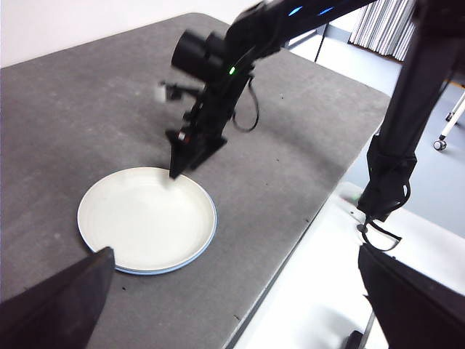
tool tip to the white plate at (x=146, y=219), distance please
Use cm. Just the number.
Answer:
44.3
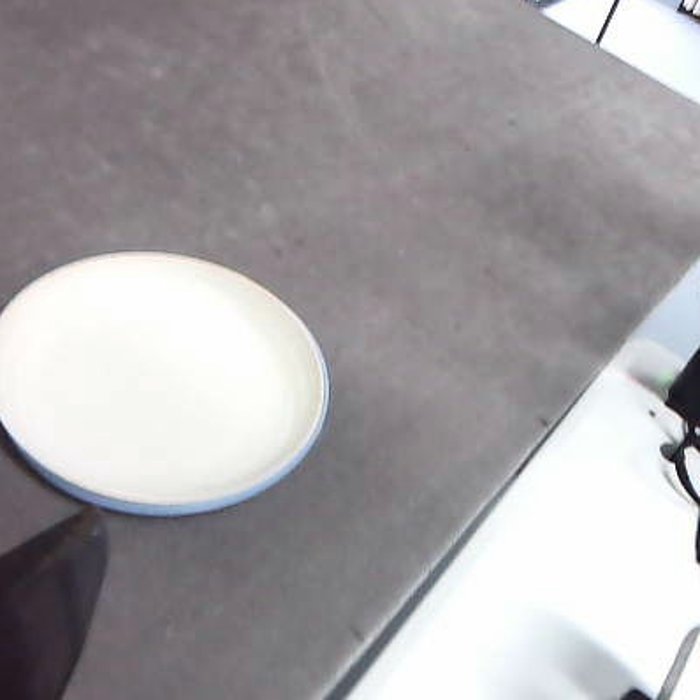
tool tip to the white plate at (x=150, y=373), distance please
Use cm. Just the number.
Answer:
44.3
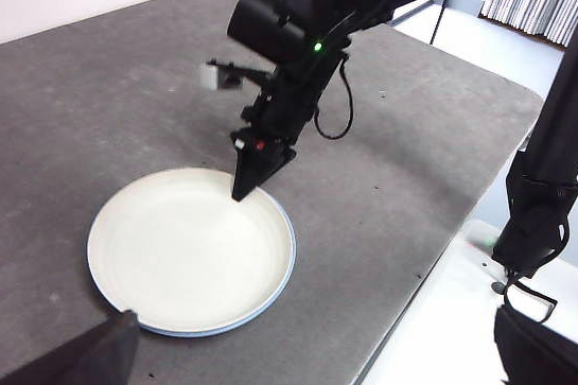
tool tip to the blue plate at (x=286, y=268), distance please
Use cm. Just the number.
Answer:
42.6
